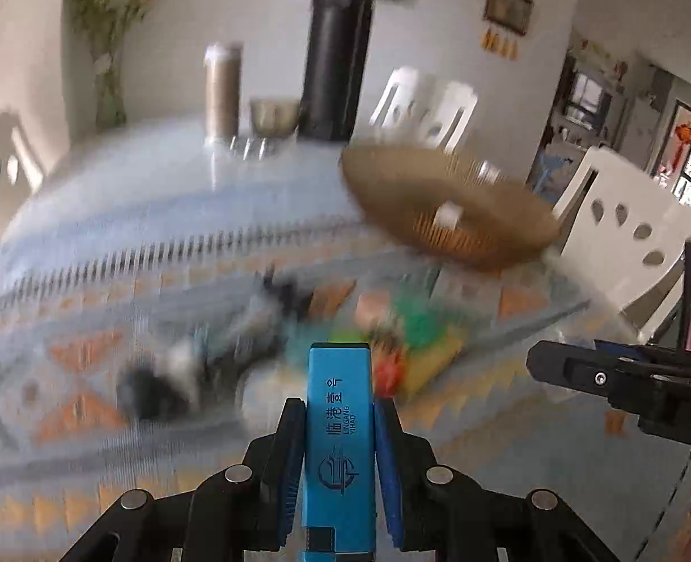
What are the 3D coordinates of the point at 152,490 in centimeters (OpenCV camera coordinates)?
(-10.9, 11.4, 14.7)

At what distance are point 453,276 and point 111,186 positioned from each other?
1.610 ft

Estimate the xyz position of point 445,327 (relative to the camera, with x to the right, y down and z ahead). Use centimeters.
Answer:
(8.5, 3.8, 28.6)

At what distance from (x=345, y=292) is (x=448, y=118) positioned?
2.216ft

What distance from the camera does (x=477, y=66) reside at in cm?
111.5

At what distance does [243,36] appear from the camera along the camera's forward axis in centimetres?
77.3

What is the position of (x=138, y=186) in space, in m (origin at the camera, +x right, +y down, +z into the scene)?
(-0.295, -0.143, 0.427)

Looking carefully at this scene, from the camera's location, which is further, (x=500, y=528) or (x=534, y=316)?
(x=534, y=316)

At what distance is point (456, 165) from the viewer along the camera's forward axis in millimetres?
472

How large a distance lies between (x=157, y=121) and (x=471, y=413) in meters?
0.93

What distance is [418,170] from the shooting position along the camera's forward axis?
478 mm

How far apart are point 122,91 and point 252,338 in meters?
0.92

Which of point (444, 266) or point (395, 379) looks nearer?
point (395, 379)

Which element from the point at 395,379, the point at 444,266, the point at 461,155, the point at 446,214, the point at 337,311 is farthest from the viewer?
the point at 461,155

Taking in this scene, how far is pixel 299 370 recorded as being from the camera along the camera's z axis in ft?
0.70

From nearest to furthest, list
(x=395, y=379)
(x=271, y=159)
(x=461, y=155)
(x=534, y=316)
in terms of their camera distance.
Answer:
1. (x=395, y=379)
2. (x=534, y=316)
3. (x=461, y=155)
4. (x=271, y=159)

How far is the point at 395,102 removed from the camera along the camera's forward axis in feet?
3.06

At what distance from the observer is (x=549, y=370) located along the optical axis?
0.434 feet

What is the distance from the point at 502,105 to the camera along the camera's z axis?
1275 mm

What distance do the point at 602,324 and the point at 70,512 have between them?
0.52 meters

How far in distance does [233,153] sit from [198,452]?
509mm

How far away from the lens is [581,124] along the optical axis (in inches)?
129.01

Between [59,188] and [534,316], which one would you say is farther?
[59,188]
